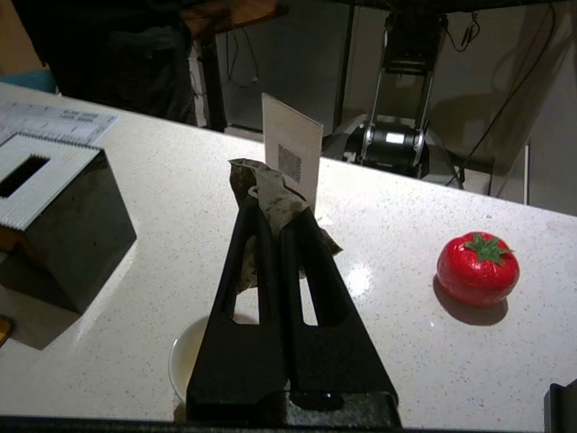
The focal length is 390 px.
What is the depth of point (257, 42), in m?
1.69
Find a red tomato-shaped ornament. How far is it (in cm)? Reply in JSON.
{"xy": [478, 270], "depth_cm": 39.9}
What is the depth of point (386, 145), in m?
1.28
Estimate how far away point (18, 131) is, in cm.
76.3
